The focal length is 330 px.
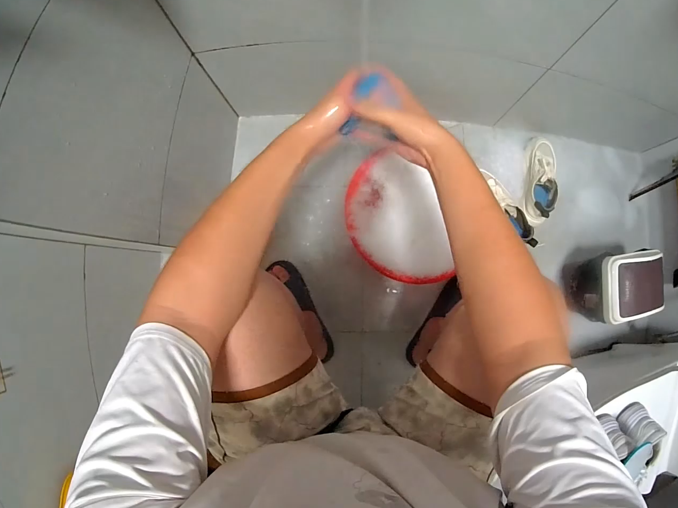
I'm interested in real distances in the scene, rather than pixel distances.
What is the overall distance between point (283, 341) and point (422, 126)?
33.1cm

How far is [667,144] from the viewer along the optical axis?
2.099ft

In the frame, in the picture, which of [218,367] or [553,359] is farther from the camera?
[218,367]

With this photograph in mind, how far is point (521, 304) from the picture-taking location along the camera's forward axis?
29.1 centimetres

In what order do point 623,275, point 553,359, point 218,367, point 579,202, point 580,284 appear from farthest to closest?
point 579,202, point 580,284, point 623,275, point 218,367, point 553,359

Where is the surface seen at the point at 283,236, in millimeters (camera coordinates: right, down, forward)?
(-151, -47, 888)

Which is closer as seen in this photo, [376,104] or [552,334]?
[552,334]

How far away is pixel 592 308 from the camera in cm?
66.5

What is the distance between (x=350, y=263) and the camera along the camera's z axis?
0.894 meters

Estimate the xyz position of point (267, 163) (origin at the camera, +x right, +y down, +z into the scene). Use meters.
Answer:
(-0.084, -0.103, 0.365)

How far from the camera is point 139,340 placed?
255 millimetres

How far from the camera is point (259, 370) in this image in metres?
0.391

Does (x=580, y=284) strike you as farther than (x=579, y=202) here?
No

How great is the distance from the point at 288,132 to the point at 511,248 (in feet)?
0.946

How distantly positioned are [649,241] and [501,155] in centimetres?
70.9

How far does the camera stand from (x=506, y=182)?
34.34 inches

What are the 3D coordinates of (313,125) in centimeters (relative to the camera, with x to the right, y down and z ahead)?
(-3.4, -15.5, 38.0)

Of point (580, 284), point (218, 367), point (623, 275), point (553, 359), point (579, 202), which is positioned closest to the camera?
point (553, 359)

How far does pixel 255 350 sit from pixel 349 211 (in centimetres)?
47.2

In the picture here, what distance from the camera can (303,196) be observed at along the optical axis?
88.7 centimetres

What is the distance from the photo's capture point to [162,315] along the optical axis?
0.986 ft

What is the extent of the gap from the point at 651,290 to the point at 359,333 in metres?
0.815

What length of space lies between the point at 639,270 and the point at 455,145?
664 millimetres
